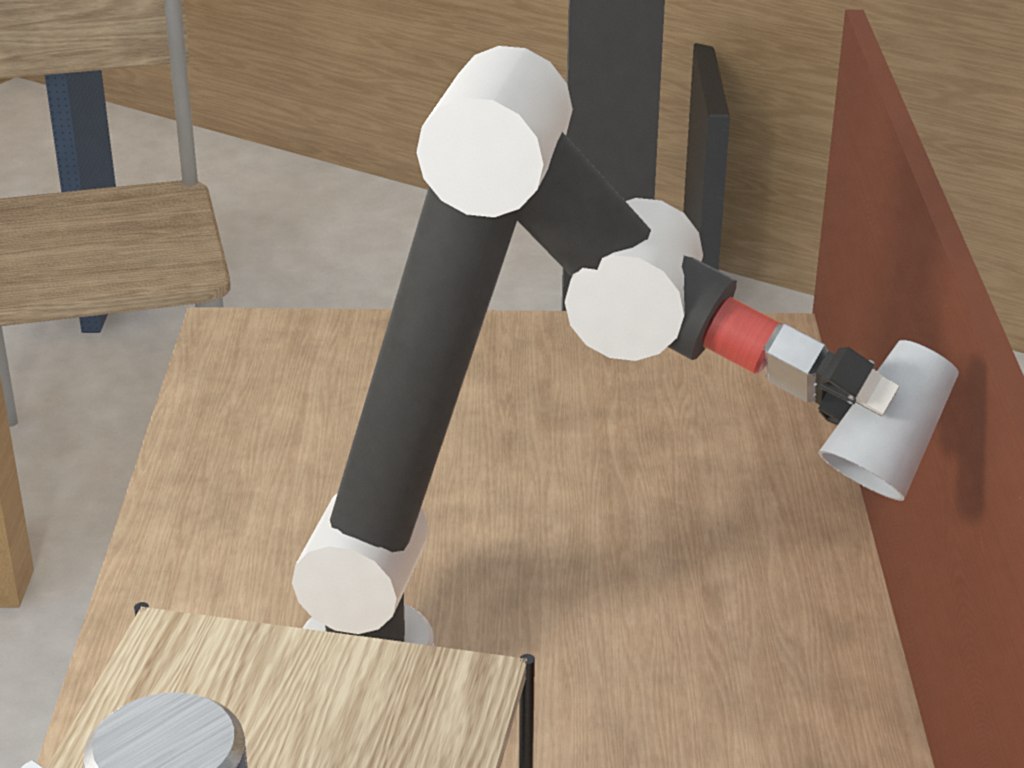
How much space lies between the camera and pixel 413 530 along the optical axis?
1.522 m

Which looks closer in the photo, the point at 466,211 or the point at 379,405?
the point at 466,211

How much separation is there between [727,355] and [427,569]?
475mm

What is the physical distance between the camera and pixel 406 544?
1.498 m

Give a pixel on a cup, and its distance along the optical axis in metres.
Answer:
[899,425], 1.298 metres

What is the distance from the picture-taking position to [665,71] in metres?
3.768

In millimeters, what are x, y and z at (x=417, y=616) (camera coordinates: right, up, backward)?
(-84, -207, -1596)

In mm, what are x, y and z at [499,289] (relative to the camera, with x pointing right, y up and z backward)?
(-27, 203, -3849)

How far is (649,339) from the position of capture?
135.4cm

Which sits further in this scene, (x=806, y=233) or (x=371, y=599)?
(x=806, y=233)

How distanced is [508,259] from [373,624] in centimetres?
251.6

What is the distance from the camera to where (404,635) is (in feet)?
5.148

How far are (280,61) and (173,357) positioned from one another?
94.64 inches

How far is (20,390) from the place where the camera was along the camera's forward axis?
349.7cm

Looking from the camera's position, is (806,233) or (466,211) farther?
(806,233)

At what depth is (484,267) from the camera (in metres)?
1.320

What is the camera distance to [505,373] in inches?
79.16

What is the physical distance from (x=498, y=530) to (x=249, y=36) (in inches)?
110.97
